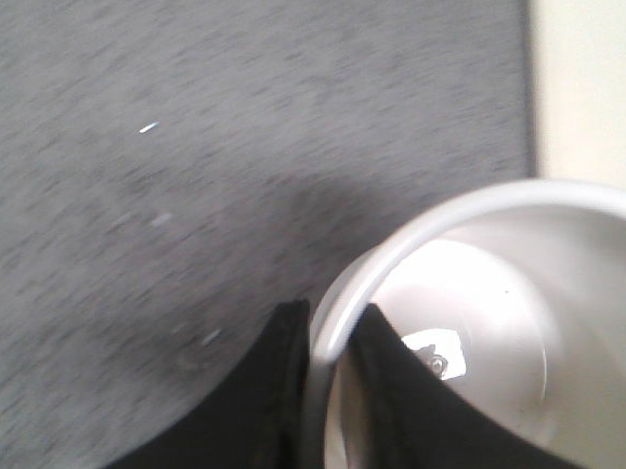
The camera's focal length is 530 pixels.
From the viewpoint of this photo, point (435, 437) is 6.8 centimetres away.
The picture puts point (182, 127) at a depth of 25.0 centimetres.
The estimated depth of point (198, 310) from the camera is 23.3 centimetres.
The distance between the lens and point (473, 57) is 27.8 centimetres.
